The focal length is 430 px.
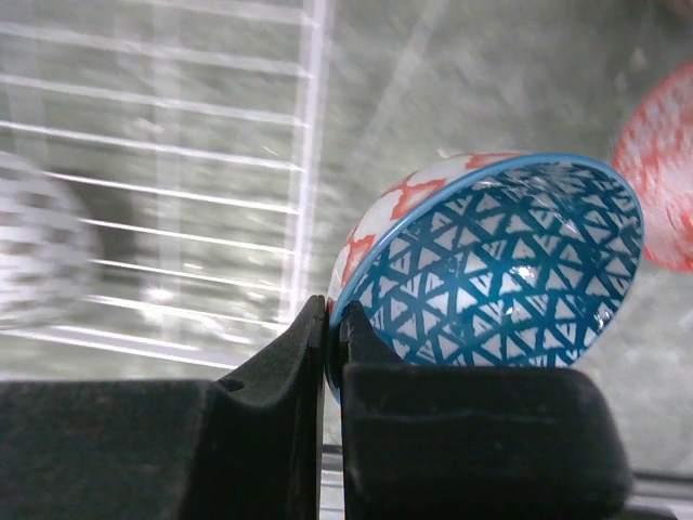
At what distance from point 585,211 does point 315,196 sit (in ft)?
0.59

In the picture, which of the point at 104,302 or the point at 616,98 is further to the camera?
the point at 104,302

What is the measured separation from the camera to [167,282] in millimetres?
324

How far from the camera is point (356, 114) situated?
0.919ft

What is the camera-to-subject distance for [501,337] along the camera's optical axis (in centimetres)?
18.8

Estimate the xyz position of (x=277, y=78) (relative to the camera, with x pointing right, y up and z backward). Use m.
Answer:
(-0.050, 0.116, -0.275)

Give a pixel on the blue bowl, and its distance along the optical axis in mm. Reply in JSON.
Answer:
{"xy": [499, 261], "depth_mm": 184}

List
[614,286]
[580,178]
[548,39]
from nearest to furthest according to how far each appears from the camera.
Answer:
[580,178] < [614,286] < [548,39]

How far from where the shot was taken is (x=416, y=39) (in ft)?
0.87

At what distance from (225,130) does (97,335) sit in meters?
0.20

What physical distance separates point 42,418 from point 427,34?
0.28 meters

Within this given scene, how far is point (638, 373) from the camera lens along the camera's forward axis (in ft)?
1.09

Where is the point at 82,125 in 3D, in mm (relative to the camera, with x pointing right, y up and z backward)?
(-186, 90, -289)

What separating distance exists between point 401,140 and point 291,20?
3.98 inches

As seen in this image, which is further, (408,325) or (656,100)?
(656,100)

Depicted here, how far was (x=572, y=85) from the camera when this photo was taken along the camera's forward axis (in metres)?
0.27

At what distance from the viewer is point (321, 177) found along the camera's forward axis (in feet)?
0.96

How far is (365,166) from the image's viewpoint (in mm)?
291
